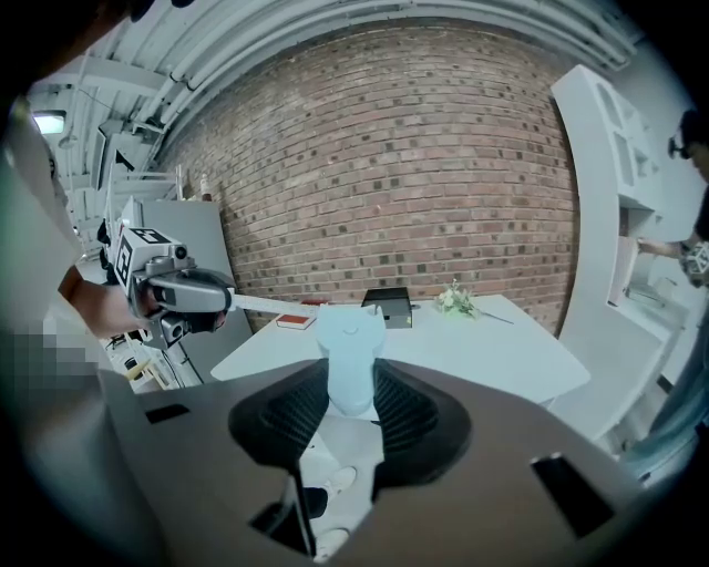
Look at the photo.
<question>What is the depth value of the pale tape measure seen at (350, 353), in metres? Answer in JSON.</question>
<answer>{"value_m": 0.112}</answer>
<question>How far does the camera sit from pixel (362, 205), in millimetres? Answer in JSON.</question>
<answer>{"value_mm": 748}</answer>
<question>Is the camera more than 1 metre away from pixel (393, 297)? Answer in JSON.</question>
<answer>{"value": false}</answer>
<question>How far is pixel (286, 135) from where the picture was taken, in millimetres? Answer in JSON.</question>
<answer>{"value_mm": 703}</answer>
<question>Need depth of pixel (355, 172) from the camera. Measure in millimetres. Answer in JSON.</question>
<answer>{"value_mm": 707}</answer>
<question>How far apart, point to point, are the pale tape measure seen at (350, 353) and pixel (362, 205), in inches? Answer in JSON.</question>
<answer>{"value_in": 29.7}</answer>
